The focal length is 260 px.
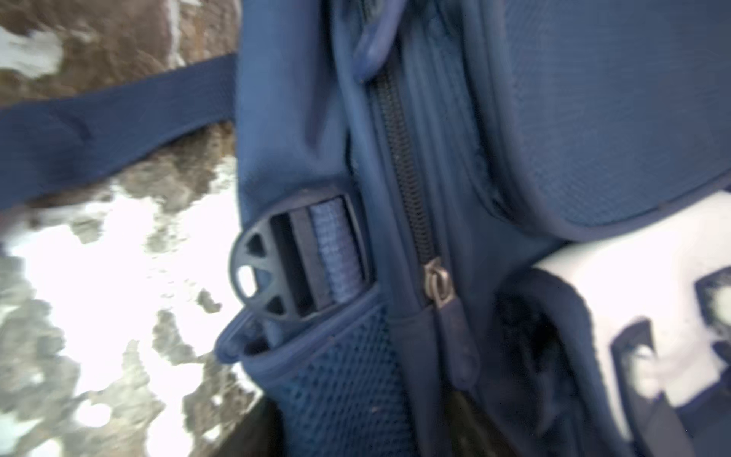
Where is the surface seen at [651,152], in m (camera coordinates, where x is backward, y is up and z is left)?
(-0.097, 0.027, -0.110)

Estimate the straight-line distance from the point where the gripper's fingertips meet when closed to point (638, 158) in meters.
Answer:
0.13

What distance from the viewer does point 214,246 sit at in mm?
92

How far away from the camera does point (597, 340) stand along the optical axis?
73mm

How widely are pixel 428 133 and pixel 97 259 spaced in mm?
112

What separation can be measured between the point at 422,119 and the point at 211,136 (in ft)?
0.24

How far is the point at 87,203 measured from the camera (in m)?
0.08

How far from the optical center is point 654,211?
0.09 m

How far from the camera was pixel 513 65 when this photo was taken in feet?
0.24

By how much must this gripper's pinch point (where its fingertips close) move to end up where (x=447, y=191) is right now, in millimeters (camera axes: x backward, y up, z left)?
(13, 62, -28)

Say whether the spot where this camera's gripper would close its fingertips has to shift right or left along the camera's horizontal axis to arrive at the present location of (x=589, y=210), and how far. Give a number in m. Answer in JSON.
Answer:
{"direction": "right", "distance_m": 0.075}

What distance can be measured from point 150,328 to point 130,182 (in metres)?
0.05

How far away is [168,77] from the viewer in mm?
87

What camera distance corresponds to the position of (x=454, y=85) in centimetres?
7.7

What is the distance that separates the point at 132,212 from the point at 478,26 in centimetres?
11.8

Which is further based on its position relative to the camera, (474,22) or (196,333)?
(196,333)

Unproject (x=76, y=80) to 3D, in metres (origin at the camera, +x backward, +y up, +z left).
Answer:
(-0.081, 0.044, 0.091)

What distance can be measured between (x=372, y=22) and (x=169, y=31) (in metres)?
0.07

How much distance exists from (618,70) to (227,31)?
145mm

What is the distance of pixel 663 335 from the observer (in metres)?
0.08

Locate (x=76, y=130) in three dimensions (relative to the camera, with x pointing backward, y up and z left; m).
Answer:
(-0.078, 0.028, 0.088)

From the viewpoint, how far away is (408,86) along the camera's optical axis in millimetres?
73
